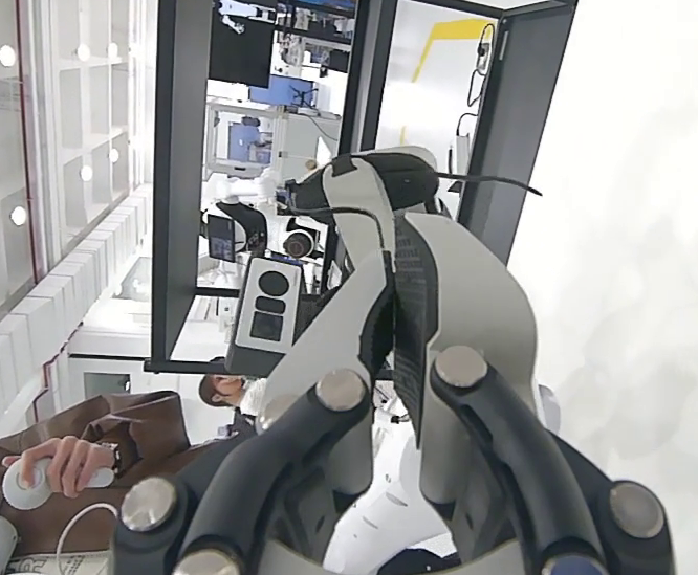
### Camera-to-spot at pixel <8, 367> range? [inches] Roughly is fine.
167

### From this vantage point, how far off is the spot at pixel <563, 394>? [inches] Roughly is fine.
19

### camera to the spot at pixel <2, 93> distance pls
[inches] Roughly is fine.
166

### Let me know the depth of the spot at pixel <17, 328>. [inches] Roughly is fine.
168

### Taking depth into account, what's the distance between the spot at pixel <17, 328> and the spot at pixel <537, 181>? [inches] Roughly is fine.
184

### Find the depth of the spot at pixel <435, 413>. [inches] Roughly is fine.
3

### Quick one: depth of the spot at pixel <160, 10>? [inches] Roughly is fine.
28

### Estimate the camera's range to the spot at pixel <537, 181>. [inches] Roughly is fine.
21

